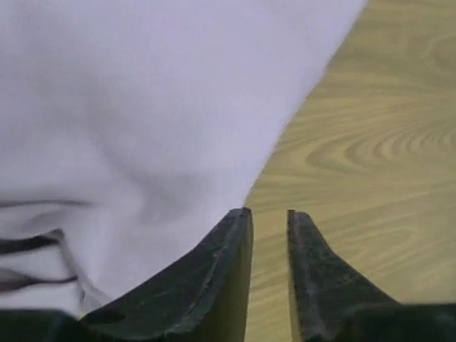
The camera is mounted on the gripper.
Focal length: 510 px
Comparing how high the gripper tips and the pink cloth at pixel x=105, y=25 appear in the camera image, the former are lower.
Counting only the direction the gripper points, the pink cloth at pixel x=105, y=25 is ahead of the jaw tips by 7 cm.
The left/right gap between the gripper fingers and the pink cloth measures 6 cm left.
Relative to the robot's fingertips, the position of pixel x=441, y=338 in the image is lower.
